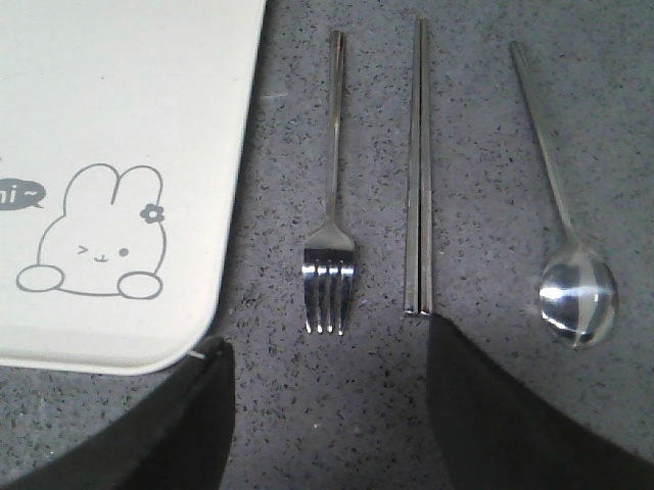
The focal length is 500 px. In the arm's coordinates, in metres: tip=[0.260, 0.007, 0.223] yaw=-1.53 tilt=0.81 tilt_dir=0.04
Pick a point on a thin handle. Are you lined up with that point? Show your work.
Thin handle: pixel (337, 40)
Going straight down, the gripper lands at: (337, 420)
Offset right in the image ≈ 0.006 m
Offset up in the image ≈ 0.215 m
Image right, in the arm's axes = (cos(yaw), sin(yaw)) = (cos(-1.53), sin(-1.53)) = (0.041, -0.999)
Image up, in the arm's axes = (-sin(yaw), cos(yaw)) = (0.999, 0.041)
Move = offset right × image right + offset up × image up = 0.006 × (0.041, -0.999) + 0.215 × (0.999, 0.041) = (0.215, 0.003) m
Goal = tip + move = (0.260, 0.007) + (0.215, 0.003) = (0.475, 0.010) m
Distance to move = √(0.215² + 0.003²) = 0.215 m
Lined up (within 0.02 m)? 0.215 ≥ 0.02, so no
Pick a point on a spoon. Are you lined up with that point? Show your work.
Spoon: pixel (577, 286)
Going straight down, the gripper lands at: (337, 420)
Offset right in the image ≈ 0.115 m
Offset up in the image ≈ 0.058 m
Image right, in the arm's axes = (cos(yaw), sin(yaw)) = (cos(-1.53), sin(-1.53)) = (0.041, -0.999)
Image up, in the arm's axes = (-sin(yaw), cos(yaw)) = (0.999, 0.041)
Move = offset right × image right + offset up × image up = 0.115 × (0.041, -0.999) + 0.058 × (0.999, 0.041) = (0.063, -0.113) m
Goal = tip + move = (0.260, 0.007) + (0.063, -0.113) = (0.323, -0.106) m
Distance to move = √(0.063² + (-0.113)²) = 0.129 m
Lined up (within 0.02 m)? 0.129 ≥ 0.02, so no
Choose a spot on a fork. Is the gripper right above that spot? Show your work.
Fork: pixel (328, 267)
Going straight down, the gripper lands at: (337, 420)
Offset right in the image ≈ -0.002 m
Offset up in the image ≈ 0.065 m
Image right, in the arm's axes = (cos(yaw), sin(yaw)) = (cos(-1.53), sin(-1.53)) = (0.041, -0.999)
Image up, in the arm's axes = (-sin(yaw), cos(yaw)) = (0.999, 0.041)
Move = offset right × image right + offset up × image up = -0.002 × (0.041, -0.999) + 0.065 × (0.999, 0.041) = (0.065, 0.005) m
Goal = tip + move = (0.260, 0.007) + (0.065, 0.005) = (0.325, 0.012) m
Distance to move = √(0.065² + 0.005²) = 0.065 m
Lined up (within 0.02 m)? 0.065 ≥ 0.02, so no
